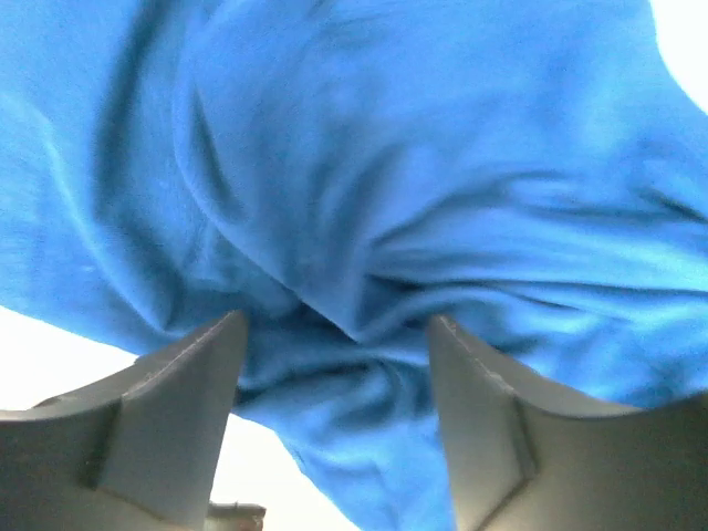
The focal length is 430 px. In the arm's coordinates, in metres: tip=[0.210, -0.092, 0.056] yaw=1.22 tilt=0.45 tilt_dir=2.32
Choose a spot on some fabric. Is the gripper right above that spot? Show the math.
Fabric: pixel (345, 170)
Going straight down, the gripper lands at: (316, 266)
Gap right in the picture ~ 0.014 m
Gap up in the picture ~ 0.041 m
Picture right, in the arm's axes = (cos(yaw), sin(yaw)) = (cos(1.22), sin(1.22)) = (0.344, 0.939)
Picture up, in the arm's axes = (-sin(yaw), cos(yaw)) = (-0.939, 0.344)
Move = gap right * picture right + gap up * picture up = 0.014 * (0.344, 0.939) + 0.041 * (-0.939, 0.344) = (-0.034, 0.027) m
New position = tip + move = (0.210, -0.092) + (-0.034, 0.027) = (0.176, -0.065) m
Length of the move = sqrt((-0.034)**2 + 0.027**2) = 0.043 m
Lined up (within 0.02 m)? 0.043 >= 0.02, so no
